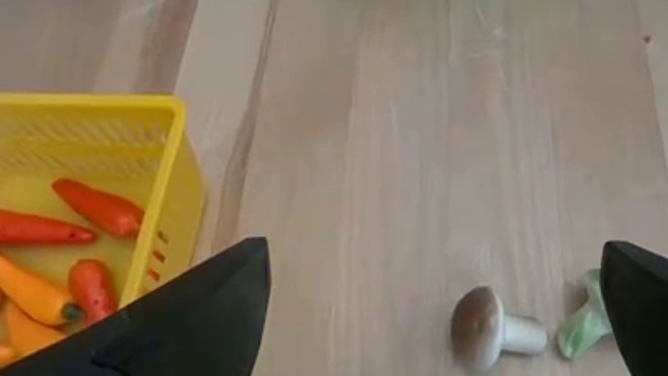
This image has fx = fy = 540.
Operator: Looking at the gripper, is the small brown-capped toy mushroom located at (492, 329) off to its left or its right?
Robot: Hmm, right.
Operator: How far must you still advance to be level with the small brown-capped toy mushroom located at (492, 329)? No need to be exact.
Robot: The small brown-capped toy mushroom located at (492, 329) is 6 cm ahead.
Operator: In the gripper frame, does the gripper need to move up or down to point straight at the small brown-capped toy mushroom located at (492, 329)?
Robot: For pointing at the small brown-capped toy mushroom located at (492, 329), the required vertical shift in the gripper frame is down.
